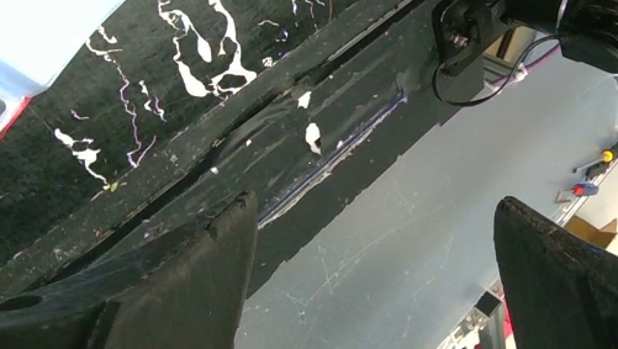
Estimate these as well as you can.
1. The surface at column 420, row 231 vs the surface at column 5, row 278, which is nearer the lens?
surface at column 5, row 278
2. How far is the surface at column 20, row 202 from me, looking through this camera? Use cm. Leave out the unit.
27.3
3. Estimate the distance from the camera to the surface at column 454, row 30. Use cm. Leave out the unit.
40.8
4. Which is the closer of the two, the surface at column 83, row 163 or the surface at column 110, row 289?
surface at column 110, row 289
5. What's the z-distance of the surface at column 359, row 25 from the camera? Use cm. Leave out the unit.
35.2
6. Distance of the surface at column 20, row 202 relative to the surface at column 420, row 231? Use cm. Leave out the unit.
36.7
7. How long would a straight line from the surface at column 454, row 30 to the surface at column 359, row 25 be? Use cm. Leave out the unit.
10.0
